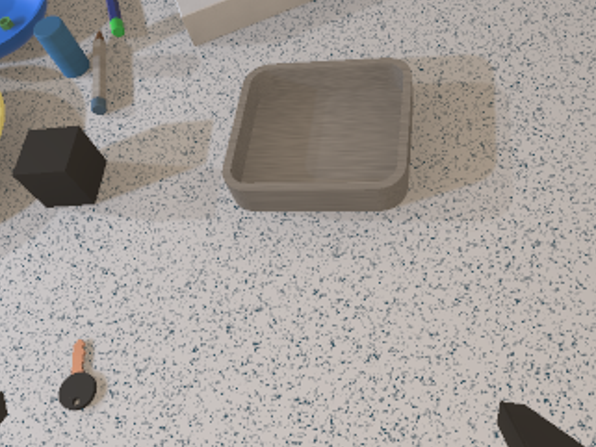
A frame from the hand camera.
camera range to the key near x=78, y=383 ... 0.301 m
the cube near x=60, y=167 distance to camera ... 0.343 m
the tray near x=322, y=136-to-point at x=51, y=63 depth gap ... 0.098 m
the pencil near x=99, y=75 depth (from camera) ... 0.420 m
